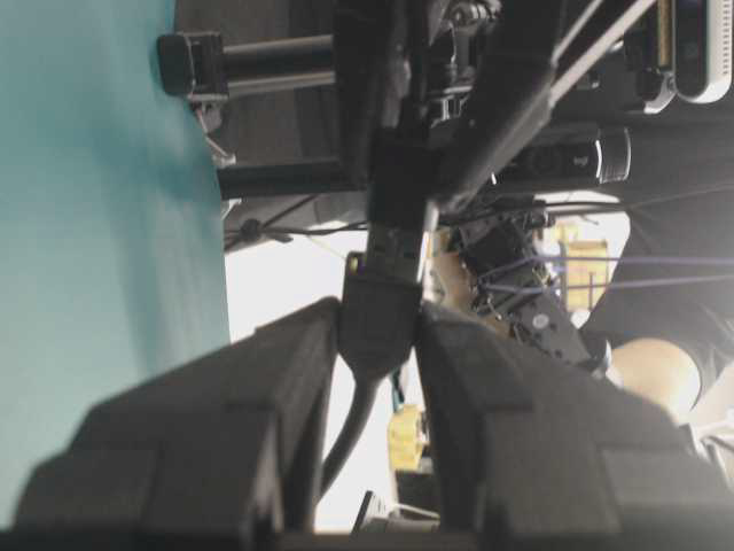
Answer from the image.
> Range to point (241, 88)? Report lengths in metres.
Maybe 0.502 m.
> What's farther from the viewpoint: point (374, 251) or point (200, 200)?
That would be point (200, 200).
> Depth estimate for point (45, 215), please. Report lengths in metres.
Its depth is about 0.323 m.
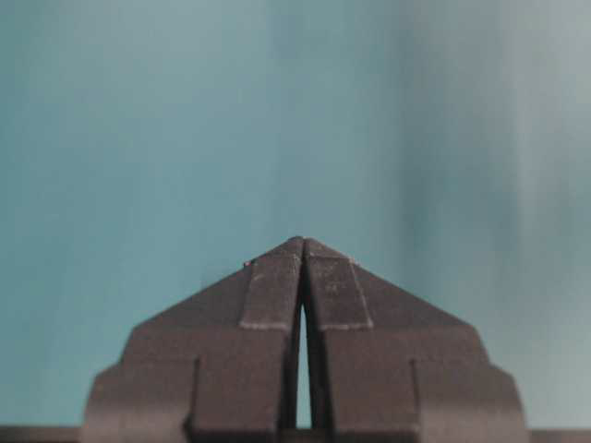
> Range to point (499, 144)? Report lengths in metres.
Maybe 0.337 m.
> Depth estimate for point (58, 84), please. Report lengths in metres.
Its depth is about 0.330 m.
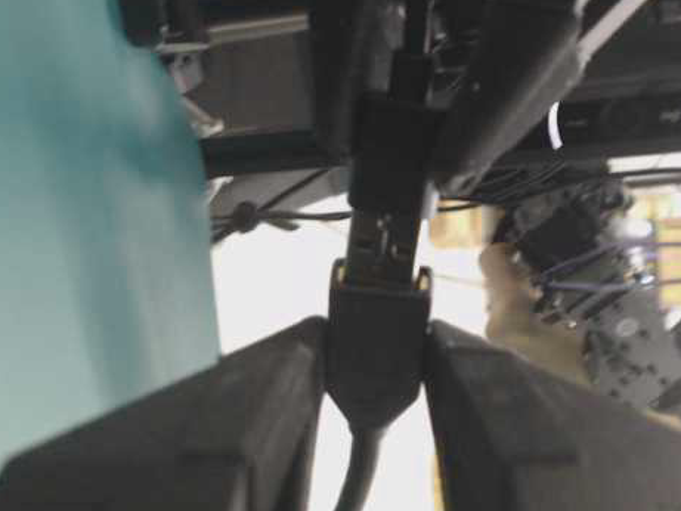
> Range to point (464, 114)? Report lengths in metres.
Maybe 0.137 m.
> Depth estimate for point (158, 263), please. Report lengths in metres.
Its depth is about 0.453 m.
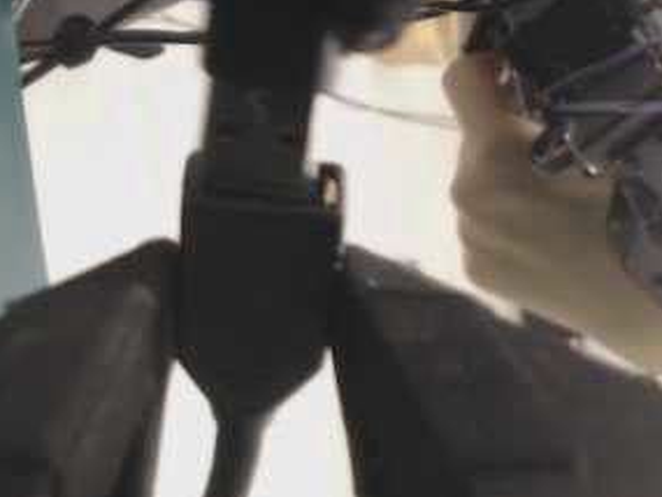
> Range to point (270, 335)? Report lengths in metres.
Maybe 0.158 m.
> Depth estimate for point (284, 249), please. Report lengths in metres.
Its depth is about 0.155 m.
